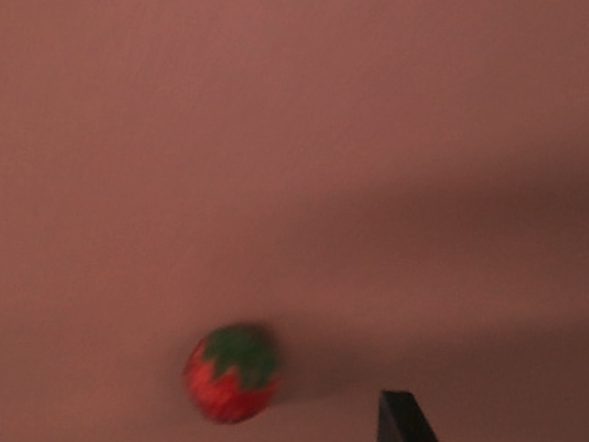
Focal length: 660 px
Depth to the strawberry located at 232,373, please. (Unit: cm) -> 22.5
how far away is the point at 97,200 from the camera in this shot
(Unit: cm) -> 24.2
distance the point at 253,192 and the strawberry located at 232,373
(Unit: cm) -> 6.2
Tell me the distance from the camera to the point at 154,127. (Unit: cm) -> 23.2
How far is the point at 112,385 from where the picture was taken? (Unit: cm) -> 25.6
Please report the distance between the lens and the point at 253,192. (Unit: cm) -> 23.0
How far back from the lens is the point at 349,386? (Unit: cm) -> 23.8
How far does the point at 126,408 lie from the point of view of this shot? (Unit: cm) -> 25.7
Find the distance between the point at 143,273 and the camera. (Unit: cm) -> 24.4
